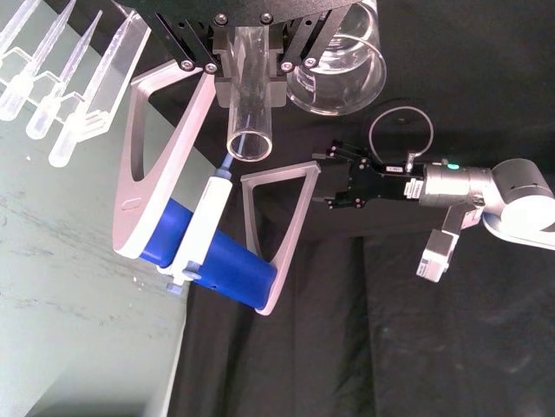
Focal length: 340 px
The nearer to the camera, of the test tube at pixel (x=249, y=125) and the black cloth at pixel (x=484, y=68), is the test tube.
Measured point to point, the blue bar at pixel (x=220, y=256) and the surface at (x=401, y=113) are 33 cm apart.
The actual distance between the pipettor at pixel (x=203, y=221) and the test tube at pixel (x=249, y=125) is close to 27 cm.
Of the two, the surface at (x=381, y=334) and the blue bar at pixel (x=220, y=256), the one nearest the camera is the blue bar at pixel (x=220, y=256).
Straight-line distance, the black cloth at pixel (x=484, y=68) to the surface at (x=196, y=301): 86 cm.
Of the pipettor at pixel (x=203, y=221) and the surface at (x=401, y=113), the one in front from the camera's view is the pipettor at pixel (x=203, y=221).
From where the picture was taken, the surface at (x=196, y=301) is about 97 cm away.
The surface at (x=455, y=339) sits 72 cm from the camera.
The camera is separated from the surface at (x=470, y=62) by 42 cm.
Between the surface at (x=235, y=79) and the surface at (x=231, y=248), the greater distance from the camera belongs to the surface at (x=231, y=248).
